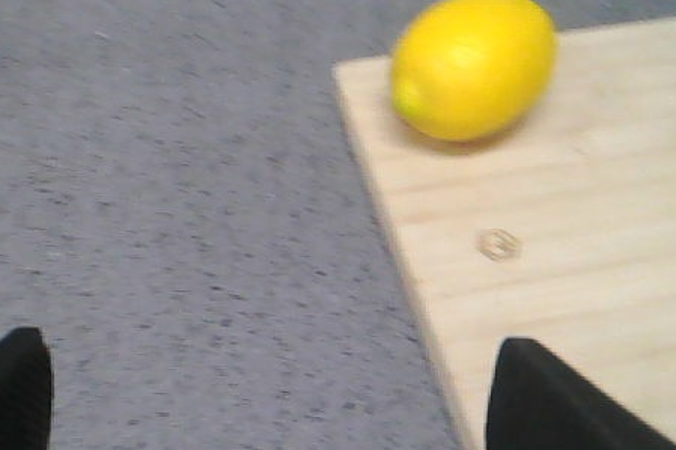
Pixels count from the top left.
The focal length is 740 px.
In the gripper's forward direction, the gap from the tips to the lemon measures 0.21 m.
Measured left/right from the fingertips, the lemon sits 0.09 m right.
